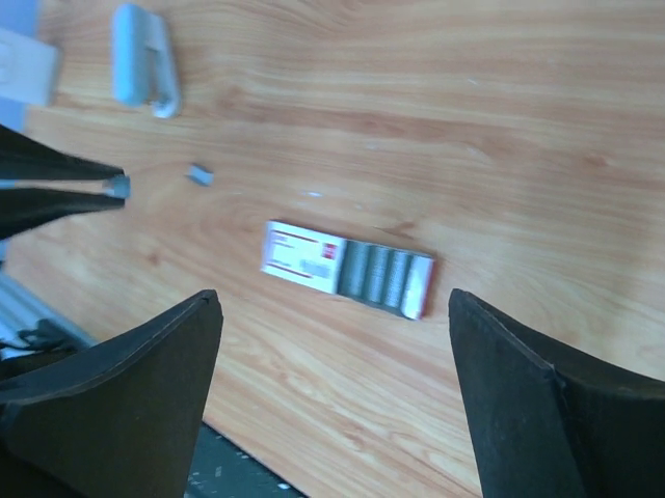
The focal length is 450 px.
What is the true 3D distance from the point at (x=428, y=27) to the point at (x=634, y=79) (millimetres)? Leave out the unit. 119
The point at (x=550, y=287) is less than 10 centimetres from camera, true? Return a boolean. false
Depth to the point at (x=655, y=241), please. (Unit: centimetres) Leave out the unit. 20.7
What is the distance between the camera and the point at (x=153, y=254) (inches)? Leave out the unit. 17.0
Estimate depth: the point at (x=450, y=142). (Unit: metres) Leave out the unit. 0.265
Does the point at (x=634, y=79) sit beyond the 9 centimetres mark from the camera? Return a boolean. true
